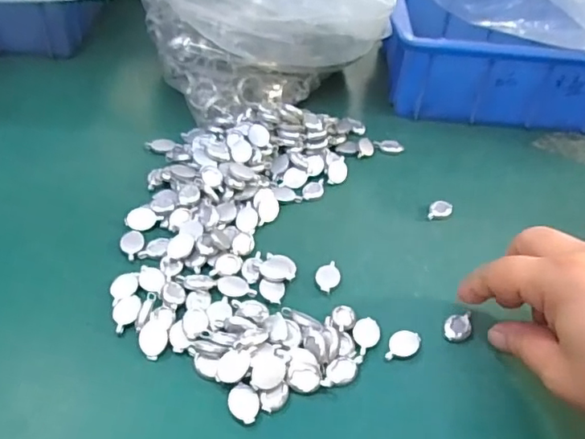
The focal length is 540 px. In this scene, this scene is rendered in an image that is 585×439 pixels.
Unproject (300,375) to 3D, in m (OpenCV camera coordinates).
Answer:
(0.004, 0.077, 0.266)

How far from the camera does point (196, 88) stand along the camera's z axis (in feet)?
1.40

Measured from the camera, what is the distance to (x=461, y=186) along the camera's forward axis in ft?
1.30

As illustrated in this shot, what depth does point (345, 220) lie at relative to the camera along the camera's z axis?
0.36 metres

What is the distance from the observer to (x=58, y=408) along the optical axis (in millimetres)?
252

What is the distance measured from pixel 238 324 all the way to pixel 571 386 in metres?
0.15

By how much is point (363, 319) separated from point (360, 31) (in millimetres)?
178

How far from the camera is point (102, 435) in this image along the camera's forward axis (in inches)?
9.62

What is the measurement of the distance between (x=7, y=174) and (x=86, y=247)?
0.10 metres

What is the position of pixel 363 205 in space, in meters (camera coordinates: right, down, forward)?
(0.049, -0.010, 0.376)

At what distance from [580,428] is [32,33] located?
504 millimetres

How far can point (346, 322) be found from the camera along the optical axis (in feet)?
0.96

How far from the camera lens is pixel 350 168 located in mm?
403

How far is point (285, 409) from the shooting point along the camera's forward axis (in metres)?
0.26

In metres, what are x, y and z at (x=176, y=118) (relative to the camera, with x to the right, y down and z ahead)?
(-0.095, -0.083, 0.442)

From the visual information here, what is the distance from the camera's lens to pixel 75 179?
14.57 inches

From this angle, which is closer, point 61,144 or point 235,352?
point 235,352

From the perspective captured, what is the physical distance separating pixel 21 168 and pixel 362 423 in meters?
0.28

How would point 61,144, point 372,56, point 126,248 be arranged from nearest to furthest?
point 126,248, point 61,144, point 372,56

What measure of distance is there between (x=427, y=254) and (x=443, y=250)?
0.041 ft

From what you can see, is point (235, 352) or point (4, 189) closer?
point (235, 352)

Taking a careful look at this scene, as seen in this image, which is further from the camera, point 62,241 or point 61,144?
point 61,144

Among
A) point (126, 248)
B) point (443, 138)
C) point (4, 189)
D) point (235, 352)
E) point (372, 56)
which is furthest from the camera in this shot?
point (372, 56)
